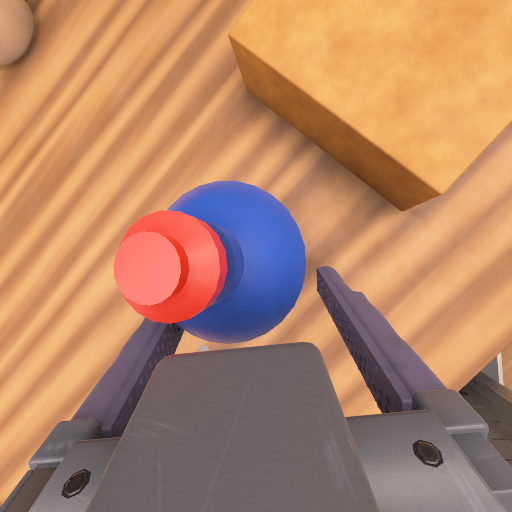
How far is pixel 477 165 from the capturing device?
228 mm

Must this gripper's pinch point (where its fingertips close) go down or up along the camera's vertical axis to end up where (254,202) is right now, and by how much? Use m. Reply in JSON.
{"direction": "up", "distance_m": 0.040}

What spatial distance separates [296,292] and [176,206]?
0.060 metres

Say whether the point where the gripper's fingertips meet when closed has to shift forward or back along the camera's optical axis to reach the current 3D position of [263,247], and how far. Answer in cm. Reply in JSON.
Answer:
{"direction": "back", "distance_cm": 7.8}

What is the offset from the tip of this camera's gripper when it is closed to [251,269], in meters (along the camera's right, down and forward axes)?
(-0.001, -0.015, -0.081)

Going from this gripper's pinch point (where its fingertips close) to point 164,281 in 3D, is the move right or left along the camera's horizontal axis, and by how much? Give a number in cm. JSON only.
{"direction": "left", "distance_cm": 1.9}

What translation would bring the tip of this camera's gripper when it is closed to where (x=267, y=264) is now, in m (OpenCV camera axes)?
(0.005, -0.016, -0.078)

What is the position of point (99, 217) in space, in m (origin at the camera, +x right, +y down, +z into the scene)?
(-0.182, -0.045, 0.296)

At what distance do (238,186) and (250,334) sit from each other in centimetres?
6.1

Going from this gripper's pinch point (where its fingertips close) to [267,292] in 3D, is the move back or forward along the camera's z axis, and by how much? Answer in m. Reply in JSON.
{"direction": "back", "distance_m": 0.076}

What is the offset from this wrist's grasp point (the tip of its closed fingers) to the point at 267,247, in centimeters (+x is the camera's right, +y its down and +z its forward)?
(0.5, -2.2, -7.8)

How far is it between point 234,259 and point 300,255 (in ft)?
0.118

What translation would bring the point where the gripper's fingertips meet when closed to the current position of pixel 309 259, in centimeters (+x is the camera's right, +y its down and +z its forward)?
(5.4, -1.6, 8.7)

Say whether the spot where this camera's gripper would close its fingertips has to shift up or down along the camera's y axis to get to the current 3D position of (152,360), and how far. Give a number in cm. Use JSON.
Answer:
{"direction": "down", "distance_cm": 2.1}

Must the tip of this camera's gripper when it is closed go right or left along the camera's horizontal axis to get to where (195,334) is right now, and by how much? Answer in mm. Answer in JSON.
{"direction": "left", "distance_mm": 25}

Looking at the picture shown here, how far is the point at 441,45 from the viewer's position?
0.559 feet

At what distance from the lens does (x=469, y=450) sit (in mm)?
57

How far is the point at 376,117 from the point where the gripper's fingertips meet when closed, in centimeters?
14.4

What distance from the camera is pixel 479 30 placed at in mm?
167

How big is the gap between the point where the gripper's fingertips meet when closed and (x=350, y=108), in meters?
0.142
